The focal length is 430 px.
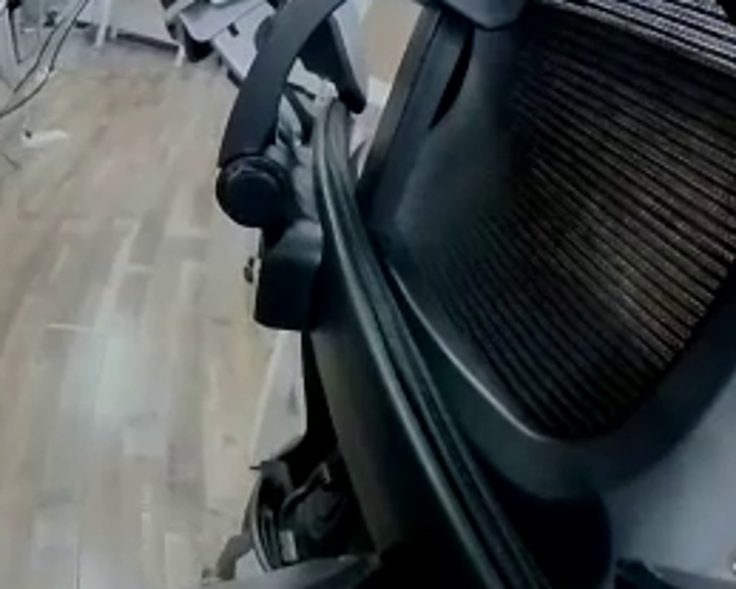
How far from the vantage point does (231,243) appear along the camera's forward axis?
1984mm

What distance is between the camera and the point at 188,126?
284.5 cm

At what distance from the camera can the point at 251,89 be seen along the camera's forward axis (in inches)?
12.18

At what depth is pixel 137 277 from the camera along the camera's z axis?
63.60 inches

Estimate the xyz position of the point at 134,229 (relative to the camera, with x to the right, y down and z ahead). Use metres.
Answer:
(-0.981, -0.282, 1.837)

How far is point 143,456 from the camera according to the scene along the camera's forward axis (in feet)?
3.585

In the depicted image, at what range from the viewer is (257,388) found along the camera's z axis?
1.396 metres

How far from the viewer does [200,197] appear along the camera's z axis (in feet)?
7.232

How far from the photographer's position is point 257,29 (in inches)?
12.86

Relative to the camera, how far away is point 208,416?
1.256 m
